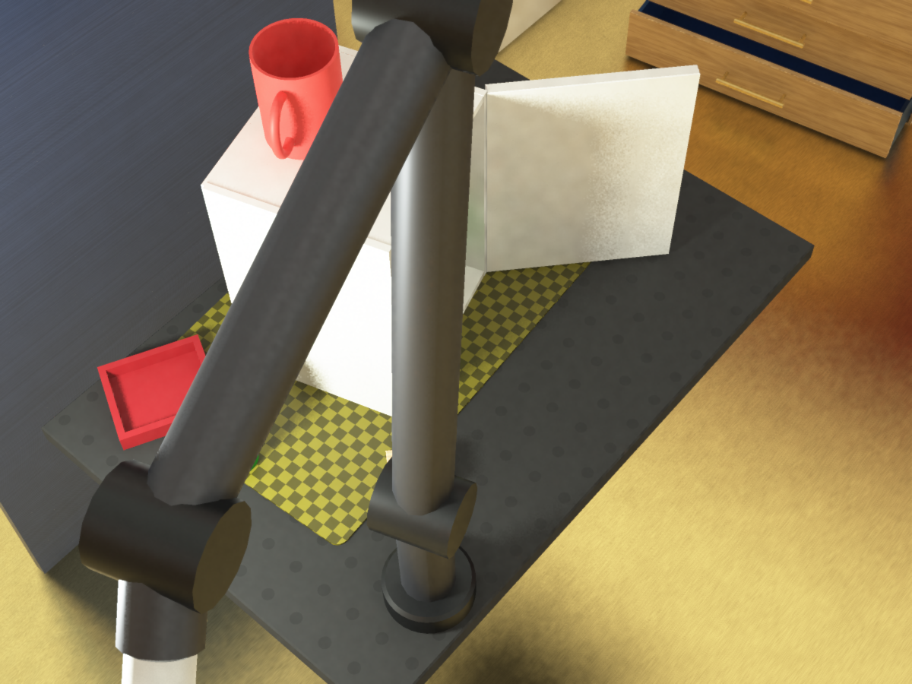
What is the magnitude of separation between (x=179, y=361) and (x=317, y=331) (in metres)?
0.748

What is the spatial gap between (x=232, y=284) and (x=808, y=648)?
1224mm

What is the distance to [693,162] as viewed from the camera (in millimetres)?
2763

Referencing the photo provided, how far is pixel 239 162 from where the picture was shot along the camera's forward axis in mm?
1313

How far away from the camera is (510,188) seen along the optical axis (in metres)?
1.482

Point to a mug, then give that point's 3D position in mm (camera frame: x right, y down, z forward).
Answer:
(295, 97), at (-149, -226, 1244)

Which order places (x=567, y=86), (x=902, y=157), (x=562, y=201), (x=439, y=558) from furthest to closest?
(x=902, y=157) > (x=562, y=201) > (x=567, y=86) > (x=439, y=558)

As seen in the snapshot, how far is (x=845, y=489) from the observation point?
7.618ft

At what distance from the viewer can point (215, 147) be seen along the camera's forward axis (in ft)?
6.524

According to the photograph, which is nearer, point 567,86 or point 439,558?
point 439,558

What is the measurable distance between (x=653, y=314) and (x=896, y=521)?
3.108ft

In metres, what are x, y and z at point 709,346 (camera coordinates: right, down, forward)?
(0.290, 0.006, 1.539)

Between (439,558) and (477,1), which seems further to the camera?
(439,558)

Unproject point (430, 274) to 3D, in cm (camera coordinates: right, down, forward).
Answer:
(-1.8, -4.8, 96.2)

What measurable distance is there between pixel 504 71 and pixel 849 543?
1.029 meters

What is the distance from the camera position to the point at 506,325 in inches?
61.35

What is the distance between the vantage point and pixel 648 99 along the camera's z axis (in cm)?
139.3

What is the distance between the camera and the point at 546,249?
157.8 cm
